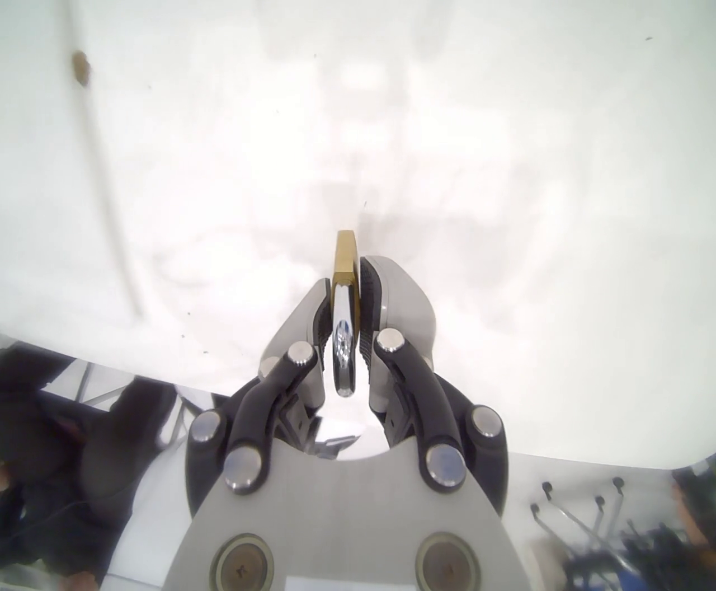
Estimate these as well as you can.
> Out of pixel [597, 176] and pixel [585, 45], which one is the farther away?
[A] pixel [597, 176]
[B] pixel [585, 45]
[A] pixel [597, 176]
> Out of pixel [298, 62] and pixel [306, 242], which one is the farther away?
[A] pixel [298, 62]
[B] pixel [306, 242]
[B] pixel [306, 242]
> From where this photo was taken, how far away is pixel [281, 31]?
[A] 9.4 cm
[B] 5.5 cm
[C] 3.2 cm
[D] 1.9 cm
[A] 9.4 cm
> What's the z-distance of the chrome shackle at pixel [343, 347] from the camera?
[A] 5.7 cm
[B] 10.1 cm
[B] 10.1 cm
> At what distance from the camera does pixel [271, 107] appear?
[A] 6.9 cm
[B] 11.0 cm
[B] 11.0 cm
